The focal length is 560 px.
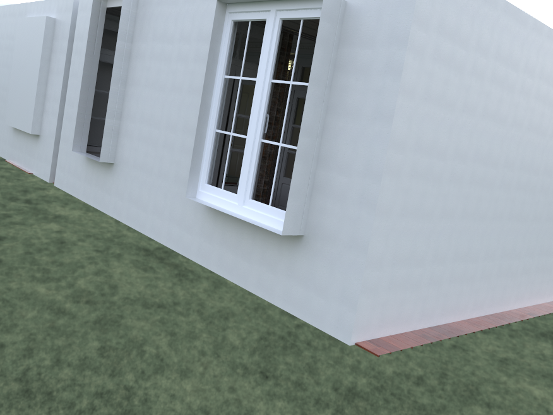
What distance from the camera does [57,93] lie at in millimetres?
9157

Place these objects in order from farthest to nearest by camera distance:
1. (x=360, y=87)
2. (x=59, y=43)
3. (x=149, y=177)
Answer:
(x=59, y=43) → (x=149, y=177) → (x=360, y=87)

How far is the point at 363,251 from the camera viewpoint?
431cm

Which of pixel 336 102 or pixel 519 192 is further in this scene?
pixel 519 192

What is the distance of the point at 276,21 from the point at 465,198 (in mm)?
2351

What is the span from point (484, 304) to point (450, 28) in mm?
2903

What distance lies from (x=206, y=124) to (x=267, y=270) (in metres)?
1.65

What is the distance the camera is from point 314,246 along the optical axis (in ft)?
15.4

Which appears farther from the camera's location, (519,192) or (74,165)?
(74,165)

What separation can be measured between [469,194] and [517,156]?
0.88 metres

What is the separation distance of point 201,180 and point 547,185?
3.83 m

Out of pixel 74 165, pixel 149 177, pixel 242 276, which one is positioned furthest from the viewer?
pixel 74 165

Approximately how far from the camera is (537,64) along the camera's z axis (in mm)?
5417

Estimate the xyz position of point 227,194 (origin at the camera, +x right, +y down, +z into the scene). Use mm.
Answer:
(-473, -123, 5427)

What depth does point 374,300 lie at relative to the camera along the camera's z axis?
448 cm

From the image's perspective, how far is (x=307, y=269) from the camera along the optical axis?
4761mm

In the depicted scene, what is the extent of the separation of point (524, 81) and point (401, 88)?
1929 mm

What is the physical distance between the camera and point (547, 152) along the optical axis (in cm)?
599

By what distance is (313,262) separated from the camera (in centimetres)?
471

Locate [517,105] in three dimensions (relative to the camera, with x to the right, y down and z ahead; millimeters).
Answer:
(2350, -993, 5331)

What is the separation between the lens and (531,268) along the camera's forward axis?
20.8 feet

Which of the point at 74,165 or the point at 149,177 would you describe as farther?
the point at 74,165

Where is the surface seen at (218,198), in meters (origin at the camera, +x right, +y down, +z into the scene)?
(-0.57, -0.09, 5.51)
